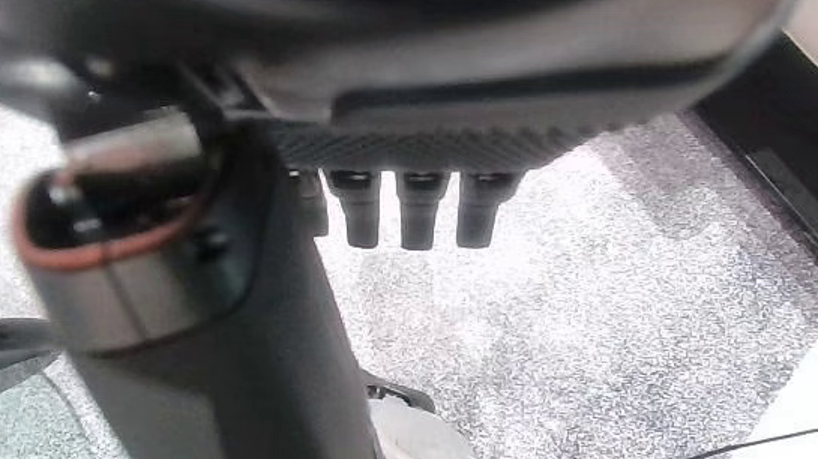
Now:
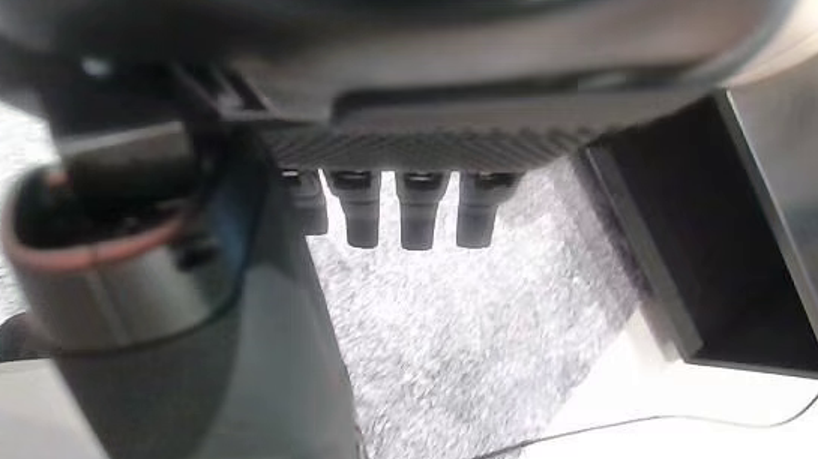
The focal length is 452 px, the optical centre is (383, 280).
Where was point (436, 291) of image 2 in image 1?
[608, 311]
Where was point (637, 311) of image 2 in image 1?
out of view
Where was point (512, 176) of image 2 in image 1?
on the gripper
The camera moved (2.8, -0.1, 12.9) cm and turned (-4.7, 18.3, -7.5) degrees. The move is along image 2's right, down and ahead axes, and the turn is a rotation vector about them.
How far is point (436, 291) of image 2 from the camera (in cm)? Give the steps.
Same point in image 1: (608, 311)
Lens distortion: small
With the camera's turn undone = (608, 311) rotated by (4.7, -18.3, 7.5) degrees = (445, 290)
Shift in x = 445 - 436 = 9 px, too small to triangulate
Depth by eye ≈ 57.3 cm
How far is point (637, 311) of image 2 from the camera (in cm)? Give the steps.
Same point in image 1: out of view, so can't triangulate
Depth by eye ≈ 67.8 cm
